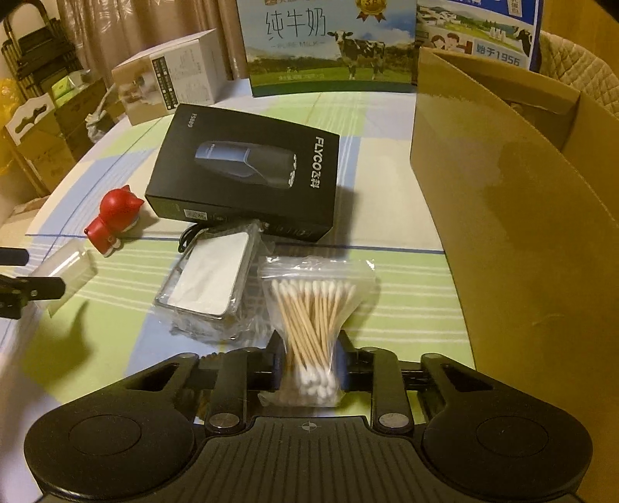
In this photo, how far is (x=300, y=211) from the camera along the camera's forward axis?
7.22 inches

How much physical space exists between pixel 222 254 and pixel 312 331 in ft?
0.258

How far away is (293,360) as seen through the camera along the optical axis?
12.9 centimetres

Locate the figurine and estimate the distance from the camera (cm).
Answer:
(112, 217), 22.7 cm

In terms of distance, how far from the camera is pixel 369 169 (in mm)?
276

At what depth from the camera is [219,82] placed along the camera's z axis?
17.58 inches

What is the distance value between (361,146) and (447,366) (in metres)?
0.281

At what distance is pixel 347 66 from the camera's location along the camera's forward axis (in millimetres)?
378

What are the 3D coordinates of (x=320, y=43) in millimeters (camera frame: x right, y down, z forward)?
(19, -346, 346)

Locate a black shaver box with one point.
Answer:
(248, 170)

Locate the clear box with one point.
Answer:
(66, 271)

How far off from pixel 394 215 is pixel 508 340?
14.7cm

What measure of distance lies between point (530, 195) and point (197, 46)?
0.490 metres

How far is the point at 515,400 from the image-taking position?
0.178ft

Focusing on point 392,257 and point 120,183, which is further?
point 120,183

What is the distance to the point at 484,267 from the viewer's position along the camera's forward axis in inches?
5.53

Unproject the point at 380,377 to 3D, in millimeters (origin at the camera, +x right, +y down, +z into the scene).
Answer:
(21, 31, 77)

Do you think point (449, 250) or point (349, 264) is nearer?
point (349, 264)

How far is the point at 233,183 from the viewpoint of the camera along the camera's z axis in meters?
0.174

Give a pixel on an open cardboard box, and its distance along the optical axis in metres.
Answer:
(522, 217), 0.098 metres

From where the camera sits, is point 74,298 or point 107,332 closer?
point 107,332
